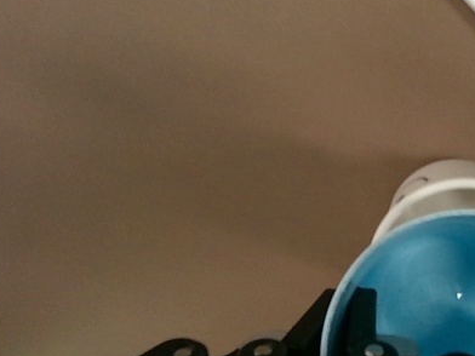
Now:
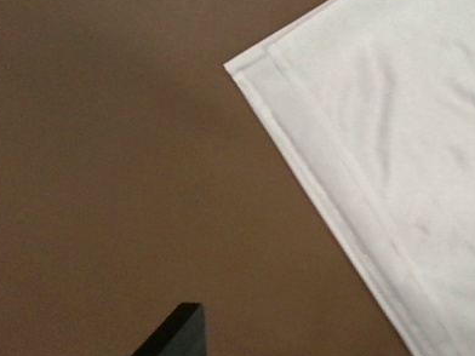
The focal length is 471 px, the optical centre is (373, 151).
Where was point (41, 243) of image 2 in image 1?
[36, 53]
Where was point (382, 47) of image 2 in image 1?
out of view
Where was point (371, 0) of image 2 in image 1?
out of view
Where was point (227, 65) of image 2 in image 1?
out of view
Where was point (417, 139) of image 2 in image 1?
out of view
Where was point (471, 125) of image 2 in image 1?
out of view
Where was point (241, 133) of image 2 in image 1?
out of view
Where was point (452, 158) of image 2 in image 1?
out of view
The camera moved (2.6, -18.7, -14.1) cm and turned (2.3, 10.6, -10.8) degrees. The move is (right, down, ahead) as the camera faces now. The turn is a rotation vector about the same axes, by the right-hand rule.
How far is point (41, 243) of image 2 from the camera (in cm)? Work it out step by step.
In image 1: (36, 53)
Lens distortion: small
Corrected for the turn = (36, 53) rotated by (-2.3, -10.6, 10.8) degrees = (-83, -22)
Disparity in y = -22 - 243 = -265 px
Pixels from centre = -22 - 151 = -173 px
Depth = (focal length · move down - pixels from centre · move ahead) / disparity = (471 · (-18.7) - (-173) · (-14.1)) / (-265) = (-8807.7 - 2439.3) / (-265) = -11247 / (-265) = 42.4 cm
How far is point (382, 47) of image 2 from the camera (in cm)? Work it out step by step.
In image 1: out of view, so can't triangulate
Depth by eye ≈ 41.8 cm
